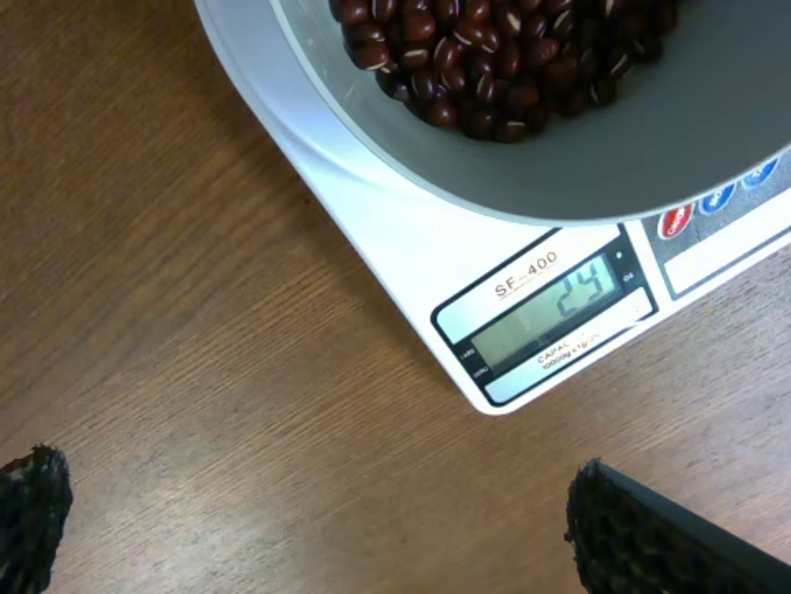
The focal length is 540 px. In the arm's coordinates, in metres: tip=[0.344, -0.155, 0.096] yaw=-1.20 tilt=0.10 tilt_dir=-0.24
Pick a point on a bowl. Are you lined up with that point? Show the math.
Bowl: at (750, 80)
Where the gripper would land: (309, 285)
Offset right in the picture ≈ 0.088 m
Offset up in the picture ≈ 0.069 m
Picture right, in the arm's axes = (cos(yaw), sin(yaw)) = (cos(-1.20), sin(-1.20)) = (0.362, -0.932)
Picture up, in the arm's axes = (-sin(yaw), cos(yaw)) = (0.932, 0.362)
Move = offset right × picture right + offset up × picture up = 0.088 × (0.362, -0.932) + 0.069 × (0.932, 0.362) = (0.096, -0.057) m
Goal = tip + move = (0.344, -0.155) + (0.096, -0.057) = (0.440, -0.212) m
Length of the move = √(0.096² + (-0.057)²) = 0.112 m
Lined up (within 0.02 m)? 0.112 ≥ 0.02, so no
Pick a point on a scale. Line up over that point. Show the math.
Scale: at (523, 297)
Where the gripper would land: (309, 285)
Offset right in the picture ≈ 0.072 m
Offset up in the picture ≈ 0.002 m
Picture right, in the arm's axes = (cos(yaw), sin(yaw)) = (cos(-1.20), sin(-1.20)) = (0.362, -0.932)
Picture up, in the arm's axes = (-sin(yaw), cos(yaw)) = (0.932, 0.362)
Move = offset right × picture right + offset up × picture up = 0.072 × (0.362, -0.932) + 0.002 × (0.932, 0.362) = (0.028, -0.066) m
Goal = tip + move = (0.344, -0.155) + (0.028, -0.066) = (0.372, -0.221) m
Length of the move = √(0.028² + (-0.066)²) = 0.072 m
Lined up before the move (within 0.02 m)? 0.072 ≥ 0.02, so no
